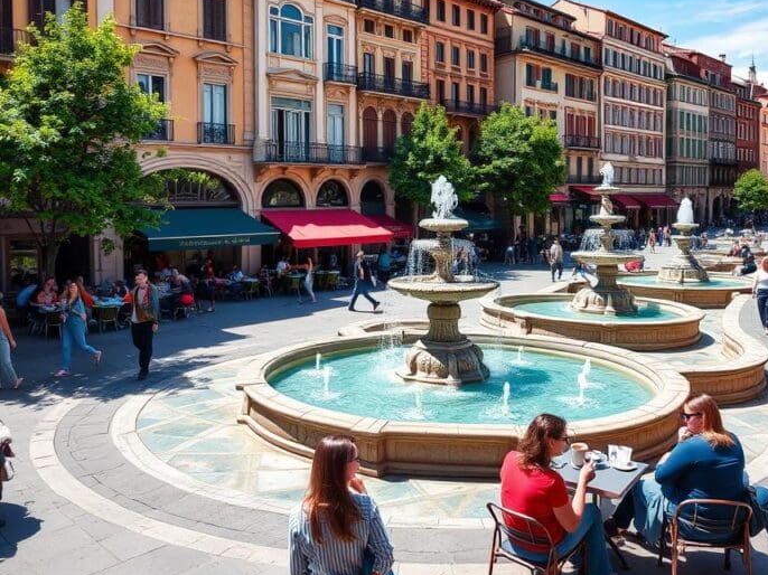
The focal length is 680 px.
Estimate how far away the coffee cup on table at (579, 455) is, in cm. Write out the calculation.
Opposite edges: (579, 442), (579, 469)
Actual size: about 21.9 cm
Size in the image = 469 - 442 = 27 px
Distance = focal length * actual size / size in the image = 680 * 21.9 / 27 = 551.6 cm
